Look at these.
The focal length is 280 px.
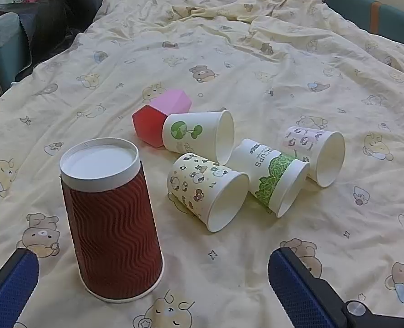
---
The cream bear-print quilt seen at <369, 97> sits twenty-one inches from the camera.
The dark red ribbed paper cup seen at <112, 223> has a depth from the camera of seven inches.
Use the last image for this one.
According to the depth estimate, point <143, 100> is twenty inches from the camera.
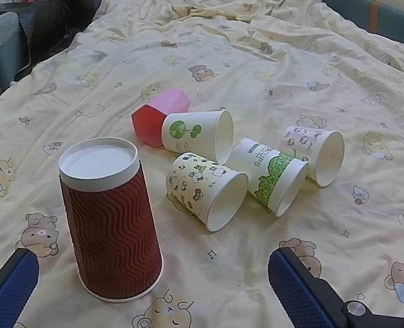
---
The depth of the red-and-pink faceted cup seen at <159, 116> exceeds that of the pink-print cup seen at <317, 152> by three inches.
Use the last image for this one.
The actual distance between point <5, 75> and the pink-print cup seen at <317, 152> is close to twenty-six inches.
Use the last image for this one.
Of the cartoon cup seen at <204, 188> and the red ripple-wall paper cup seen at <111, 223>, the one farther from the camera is the cartoon cup.
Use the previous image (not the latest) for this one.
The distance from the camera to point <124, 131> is seventeen inches.
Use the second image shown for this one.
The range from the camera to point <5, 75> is twenty-one inches.
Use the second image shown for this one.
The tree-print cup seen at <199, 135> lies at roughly thirteen inches from the camera.
